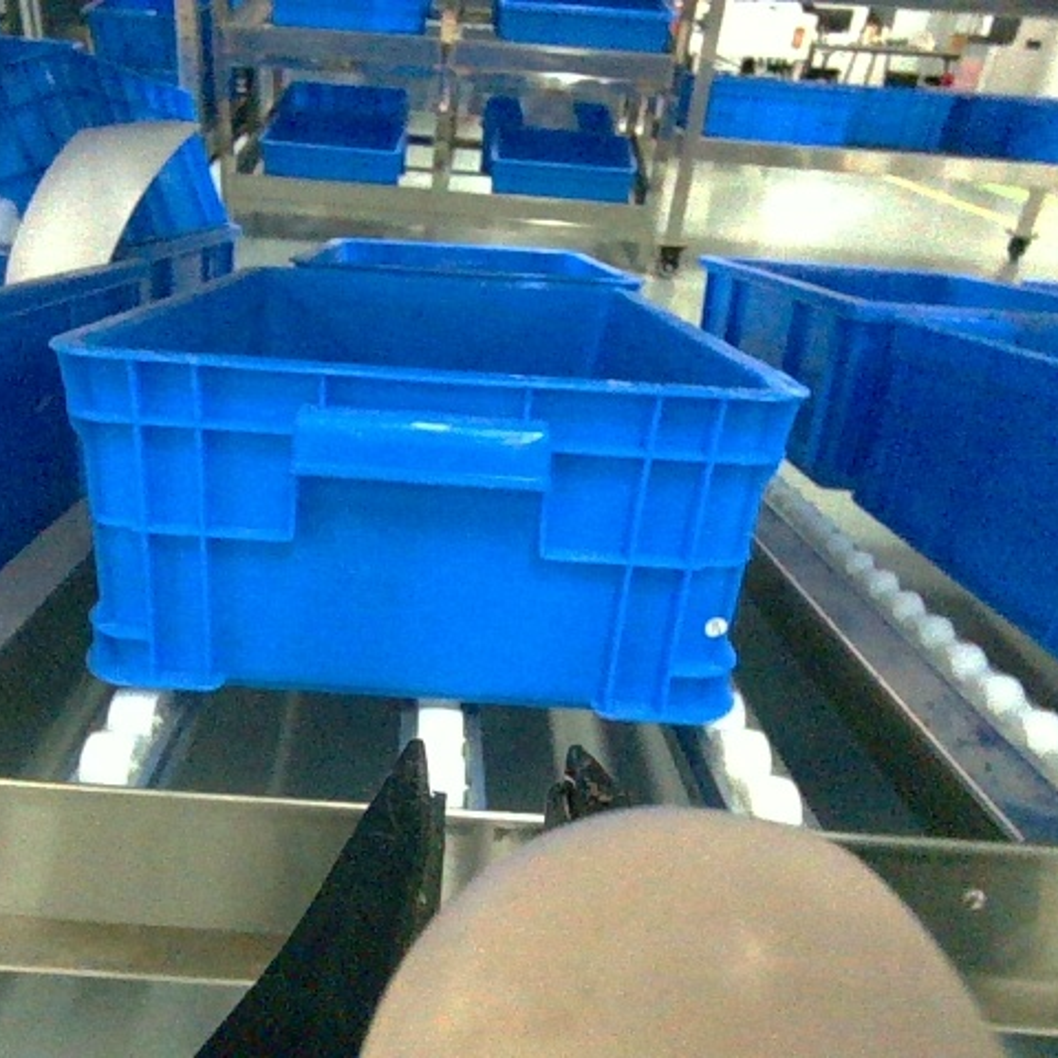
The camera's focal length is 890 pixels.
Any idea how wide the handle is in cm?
2.7cm.
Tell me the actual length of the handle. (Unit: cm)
9.7cm.
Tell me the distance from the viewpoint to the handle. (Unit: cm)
33.6cm.
